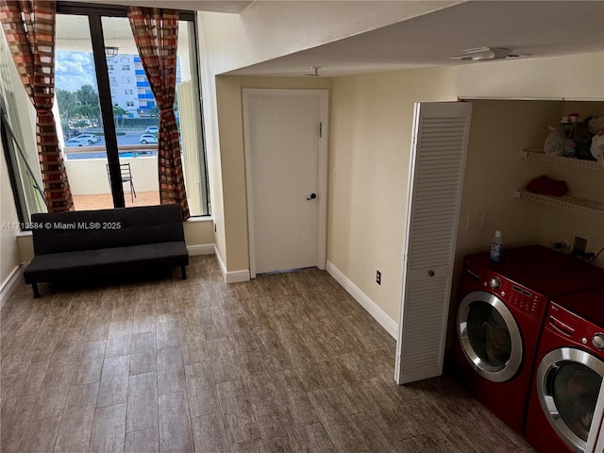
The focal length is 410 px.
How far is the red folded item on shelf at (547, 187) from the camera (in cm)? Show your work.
Opposite edges: (528, 182), (569, 189)
True size ≈ 26.8 cm
Apparent size = √((569 - 528)² + (189 - 182)²) = 42 px
Distance = focal length · true size / apparent size = 410 · 26.8 / 42 = 261.6 cm
